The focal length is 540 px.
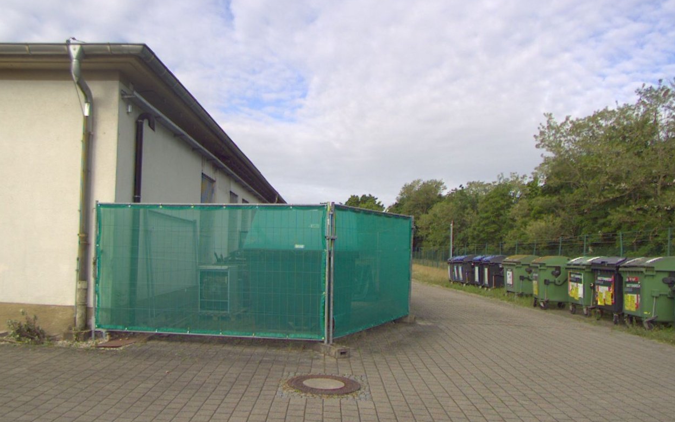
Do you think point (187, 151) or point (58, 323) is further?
point (187, 151)

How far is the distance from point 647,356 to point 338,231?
15.4 feet

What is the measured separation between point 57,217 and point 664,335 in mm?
10241

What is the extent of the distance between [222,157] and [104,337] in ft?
28.4

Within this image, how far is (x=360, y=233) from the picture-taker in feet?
27.7

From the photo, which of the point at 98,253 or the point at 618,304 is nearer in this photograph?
the point at 98,253

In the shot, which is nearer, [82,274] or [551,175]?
[82,274]

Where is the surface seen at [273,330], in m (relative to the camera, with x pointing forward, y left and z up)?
(7.39, 0.92, -1.62)

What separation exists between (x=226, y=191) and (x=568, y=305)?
10.3 meters

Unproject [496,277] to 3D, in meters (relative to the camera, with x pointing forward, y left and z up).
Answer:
(21.09, -5.94, -2.44)

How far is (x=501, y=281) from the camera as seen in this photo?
1874cm

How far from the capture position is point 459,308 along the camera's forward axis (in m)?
13.0

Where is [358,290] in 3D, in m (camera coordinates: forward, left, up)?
(8.29, -0.30, -1.17)

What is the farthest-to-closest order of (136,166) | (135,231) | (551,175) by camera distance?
(551,175), (136,166), (135,231)

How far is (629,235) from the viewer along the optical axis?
1771 inches

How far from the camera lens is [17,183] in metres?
7.69

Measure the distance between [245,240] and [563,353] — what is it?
4746 mm

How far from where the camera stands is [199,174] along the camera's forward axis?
13447 mm

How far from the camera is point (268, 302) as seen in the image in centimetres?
861

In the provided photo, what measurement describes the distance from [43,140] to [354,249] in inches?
196

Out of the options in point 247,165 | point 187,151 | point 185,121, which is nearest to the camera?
point 185,121

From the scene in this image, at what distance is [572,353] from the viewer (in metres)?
8.01

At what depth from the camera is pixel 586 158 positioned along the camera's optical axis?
1885 inches
